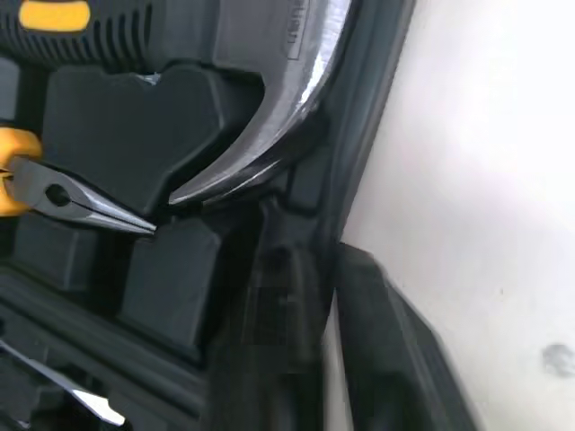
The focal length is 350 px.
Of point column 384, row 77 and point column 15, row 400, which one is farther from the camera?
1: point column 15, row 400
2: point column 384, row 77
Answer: 1
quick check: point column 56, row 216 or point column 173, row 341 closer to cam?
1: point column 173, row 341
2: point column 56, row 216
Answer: 1
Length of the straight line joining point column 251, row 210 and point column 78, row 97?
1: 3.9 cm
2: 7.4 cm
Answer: 2
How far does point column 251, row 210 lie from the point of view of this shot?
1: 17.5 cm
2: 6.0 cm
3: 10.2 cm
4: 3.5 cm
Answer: 3
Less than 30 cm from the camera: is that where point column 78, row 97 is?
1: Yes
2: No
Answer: 1
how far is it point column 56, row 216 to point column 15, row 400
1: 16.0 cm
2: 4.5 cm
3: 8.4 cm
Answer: 3
